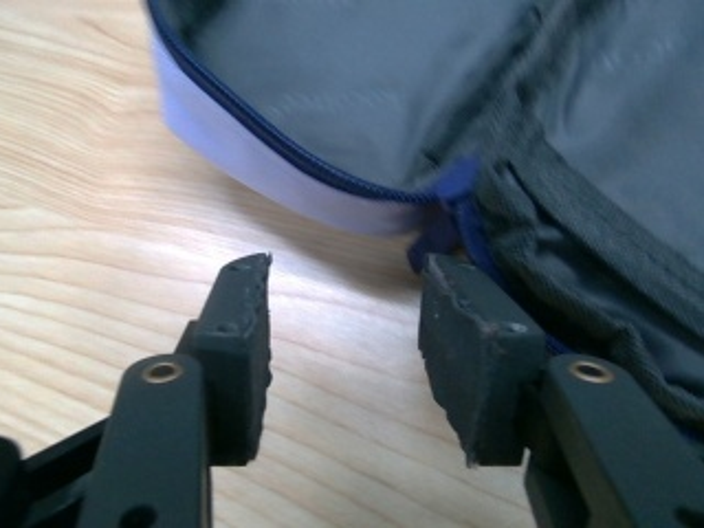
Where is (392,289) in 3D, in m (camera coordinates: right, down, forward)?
(0.012, 0.007, 0.143)

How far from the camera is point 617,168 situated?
0.459 ft

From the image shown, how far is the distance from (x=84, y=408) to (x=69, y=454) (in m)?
0.093

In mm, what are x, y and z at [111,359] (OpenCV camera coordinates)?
(-77, 31, 146)

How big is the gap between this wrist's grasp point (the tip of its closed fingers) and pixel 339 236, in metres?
0.044

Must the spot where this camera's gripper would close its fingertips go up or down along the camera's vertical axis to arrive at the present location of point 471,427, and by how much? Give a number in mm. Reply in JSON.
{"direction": "down", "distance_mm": 18}

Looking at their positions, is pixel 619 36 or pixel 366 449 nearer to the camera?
pixel 366 449

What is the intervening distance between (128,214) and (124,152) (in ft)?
0.099

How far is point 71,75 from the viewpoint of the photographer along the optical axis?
0.676ft

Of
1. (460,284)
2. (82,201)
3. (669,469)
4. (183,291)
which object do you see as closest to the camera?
(669,469)

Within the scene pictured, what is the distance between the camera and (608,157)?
142mm

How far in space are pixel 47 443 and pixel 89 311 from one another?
4.3 cm

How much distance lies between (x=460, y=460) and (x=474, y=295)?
58 millimetres

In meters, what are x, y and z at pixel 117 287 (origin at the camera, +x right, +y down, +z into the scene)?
(-0.080, 0.008, 0.156)

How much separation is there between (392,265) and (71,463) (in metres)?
0.102

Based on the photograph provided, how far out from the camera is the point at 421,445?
0.412ft

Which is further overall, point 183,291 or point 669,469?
point 183,291

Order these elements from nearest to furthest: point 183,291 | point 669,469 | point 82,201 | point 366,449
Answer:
point 669,469 → point 366,449 → point 183,291 → point 82,201

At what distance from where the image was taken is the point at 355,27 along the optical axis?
0.179 m

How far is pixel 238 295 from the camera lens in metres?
0.082

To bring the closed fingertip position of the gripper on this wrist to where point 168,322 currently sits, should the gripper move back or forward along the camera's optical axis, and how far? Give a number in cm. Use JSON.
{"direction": "forward", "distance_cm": 3.6}

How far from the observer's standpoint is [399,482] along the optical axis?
12.2cm

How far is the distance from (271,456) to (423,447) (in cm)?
4.1

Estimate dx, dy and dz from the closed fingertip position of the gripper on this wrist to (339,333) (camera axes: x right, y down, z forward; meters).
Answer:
(-0.002, 0.012, 0.028)

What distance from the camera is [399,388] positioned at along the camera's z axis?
13.2 centimetres

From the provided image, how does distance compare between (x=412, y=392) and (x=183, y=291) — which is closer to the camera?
(x=412, y=392)

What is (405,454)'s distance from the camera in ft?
0.411
